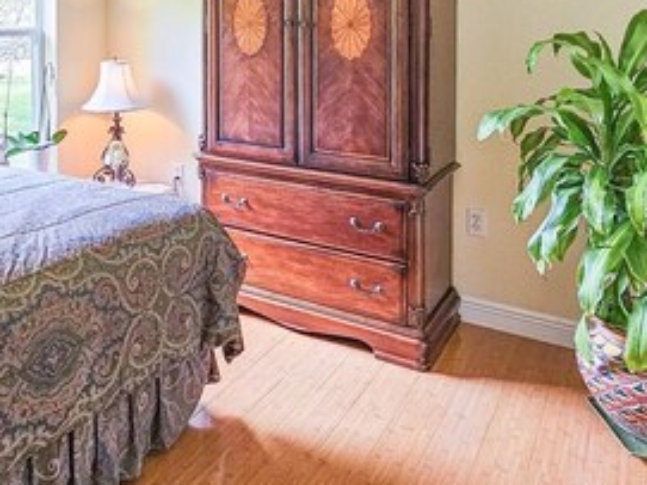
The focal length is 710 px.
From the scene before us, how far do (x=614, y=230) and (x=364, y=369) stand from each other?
3.44ft

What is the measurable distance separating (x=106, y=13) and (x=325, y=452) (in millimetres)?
2737

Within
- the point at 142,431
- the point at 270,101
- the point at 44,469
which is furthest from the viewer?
the point at 270,101

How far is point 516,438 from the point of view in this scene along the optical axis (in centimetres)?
255

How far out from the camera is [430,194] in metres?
2.93

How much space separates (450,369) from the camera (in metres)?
2.97

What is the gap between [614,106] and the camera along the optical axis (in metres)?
2.34

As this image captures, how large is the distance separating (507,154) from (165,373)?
5.77 ft

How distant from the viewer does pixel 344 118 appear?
9.41 ft

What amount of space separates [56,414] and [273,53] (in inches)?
70.5

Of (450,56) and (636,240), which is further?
(450,56)

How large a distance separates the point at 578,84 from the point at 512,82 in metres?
0.24

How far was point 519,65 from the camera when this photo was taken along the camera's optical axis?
3.05 meters

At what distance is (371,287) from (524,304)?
0.71 metres

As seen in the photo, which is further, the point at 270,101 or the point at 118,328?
the point at 270,101

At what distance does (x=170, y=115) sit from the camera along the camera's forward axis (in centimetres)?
384

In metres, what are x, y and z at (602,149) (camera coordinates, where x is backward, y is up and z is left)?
(-2.39, 0.31, -0.83)

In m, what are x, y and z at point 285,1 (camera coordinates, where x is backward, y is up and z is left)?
(-2.85, 1.00, 0.16)

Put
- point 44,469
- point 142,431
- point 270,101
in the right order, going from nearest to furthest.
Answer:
point 44,469 → point 142,431 → point 270,101

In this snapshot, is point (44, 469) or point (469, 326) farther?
point (469, 326)

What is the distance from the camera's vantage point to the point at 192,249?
2157 mm

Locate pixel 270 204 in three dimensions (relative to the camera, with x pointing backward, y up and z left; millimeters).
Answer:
(-3091, 172, 237)

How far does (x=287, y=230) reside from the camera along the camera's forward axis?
3.08m
